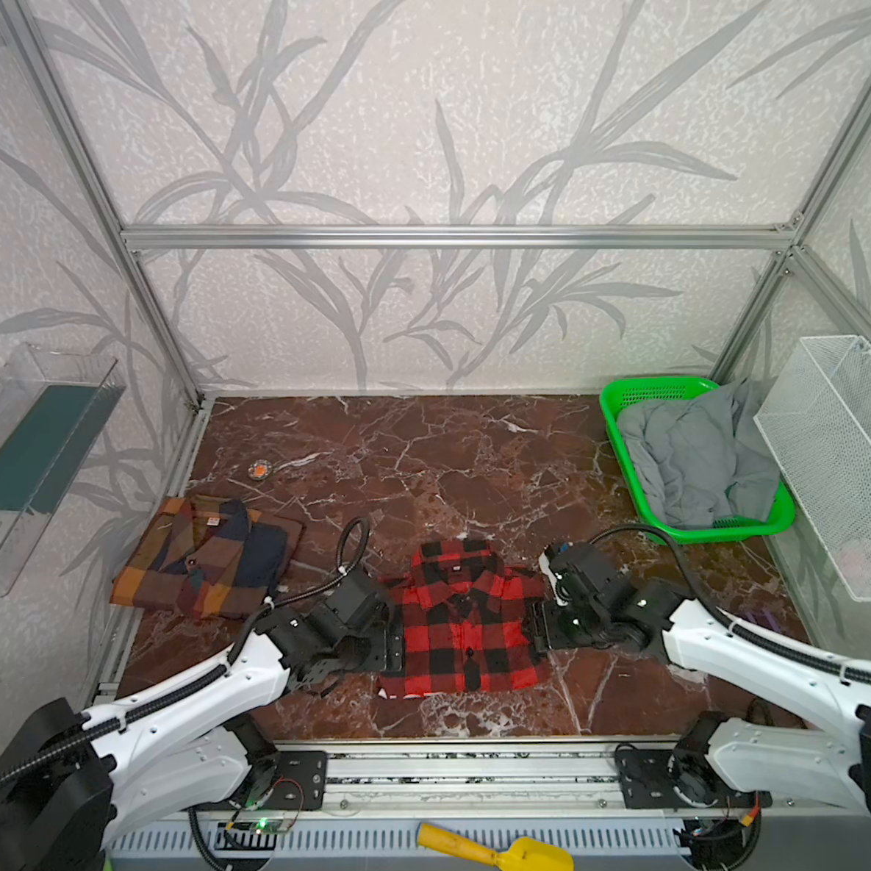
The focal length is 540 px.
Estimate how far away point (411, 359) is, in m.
1.223
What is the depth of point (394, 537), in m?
1.020
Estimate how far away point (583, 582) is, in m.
0.672
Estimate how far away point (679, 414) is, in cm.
112.9
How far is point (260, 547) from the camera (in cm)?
96.6
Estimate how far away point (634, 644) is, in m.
0.601
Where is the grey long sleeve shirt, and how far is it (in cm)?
(704, 459), 109.7 cm
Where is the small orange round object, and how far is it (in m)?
(258, 470), 1.102 m
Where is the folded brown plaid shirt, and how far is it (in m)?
(192, 525), 0.969 m
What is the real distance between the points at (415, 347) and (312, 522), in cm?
44.4
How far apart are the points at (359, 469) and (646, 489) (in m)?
0.555
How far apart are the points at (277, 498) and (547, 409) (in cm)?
62.1
